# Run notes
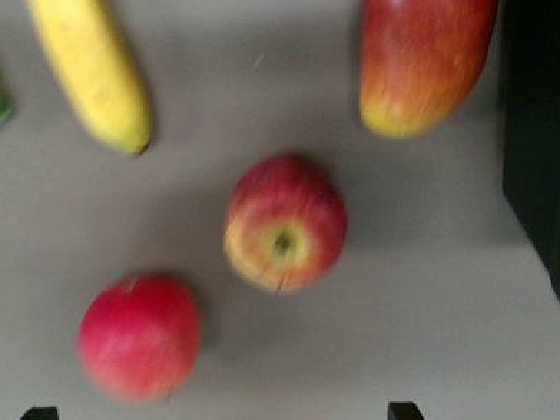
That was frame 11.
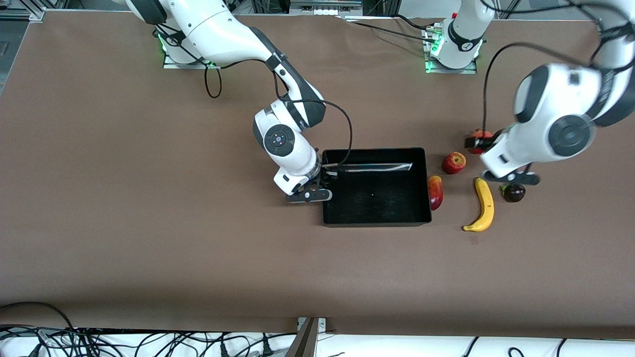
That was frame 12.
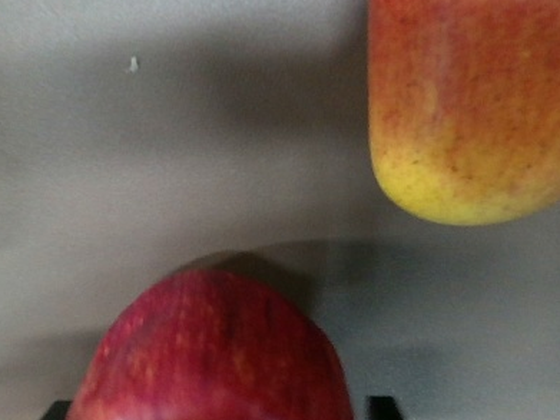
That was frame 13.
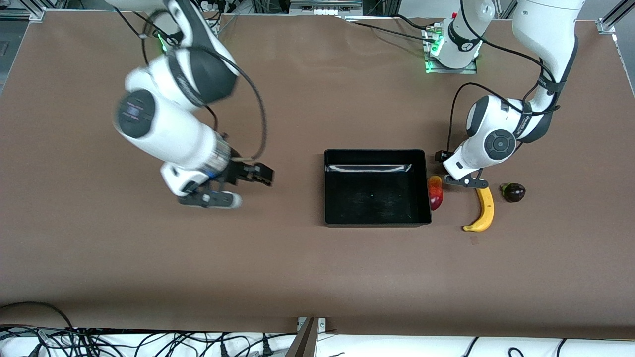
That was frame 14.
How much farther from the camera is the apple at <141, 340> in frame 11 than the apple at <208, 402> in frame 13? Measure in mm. 225
